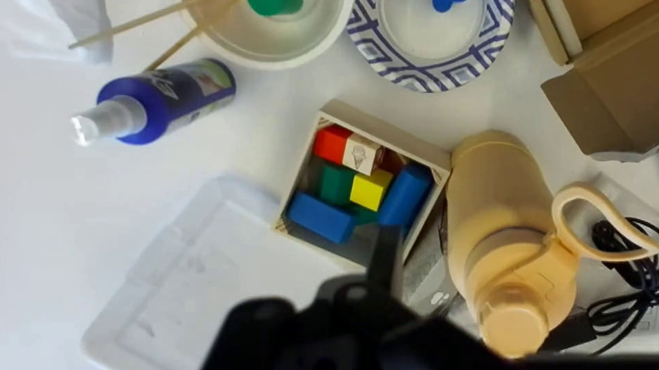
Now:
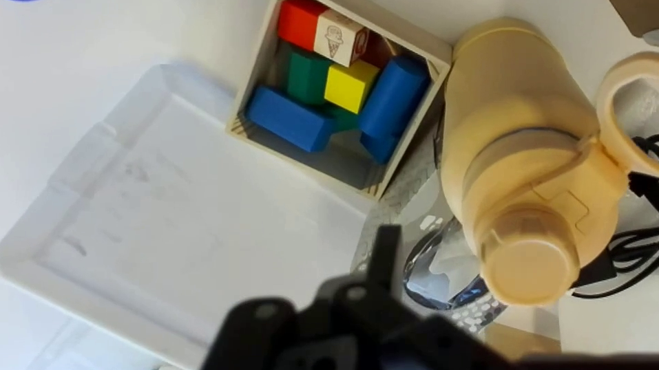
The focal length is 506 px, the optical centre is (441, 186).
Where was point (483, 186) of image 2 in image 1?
[479, 270]
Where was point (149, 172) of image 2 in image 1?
[205, 264]
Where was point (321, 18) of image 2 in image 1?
[348, 140]
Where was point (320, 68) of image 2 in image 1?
[347, 177]
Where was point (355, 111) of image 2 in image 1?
[375, 208]
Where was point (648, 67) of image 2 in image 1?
[580, 192]
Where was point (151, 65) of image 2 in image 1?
[207, 177]
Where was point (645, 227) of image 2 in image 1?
[618, 295]
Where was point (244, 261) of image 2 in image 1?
hidden
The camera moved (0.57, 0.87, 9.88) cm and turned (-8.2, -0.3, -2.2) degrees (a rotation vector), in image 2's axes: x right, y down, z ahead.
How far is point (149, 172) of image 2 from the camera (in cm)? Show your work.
Match in image 1: (205, 264)
Lens distortion: small
With the camera's turn undone = (205, 264) rotated by (8.2, 0.3, 2.2) degrees = (209, 182)
Parallax in x = 209 - 149 = 60 px
Pixels from centre = 209 - 441 = -232 px
Depth = (focal length * move right - pixels from centre * move ahead) / parallax = (506 * 0.57 - (-232) * 9.88) / 60 = (288.42 - (-2292.16)) / 60 = 2580.58 / 60 = 43.0 cm
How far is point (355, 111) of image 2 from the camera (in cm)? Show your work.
Match in image 1: (375, 208)
Lens distortion: small
With the camera's turn undone = (375, 208) rotated by (8.2, 0.3, 2.2) degrees = (378, 133)
Parallax in x = 378 - 355 = 23 px
Pixels from centre = 378 - 441 = -63 px
Depth = (focal length * move right - pixels from centre * move ahead) / parallax = (506 * 0.57 - (-63) * 9.88) / 23 = (288.42 - (-622.44)) / 23 = 910.86 / 23 = 39.6 cm
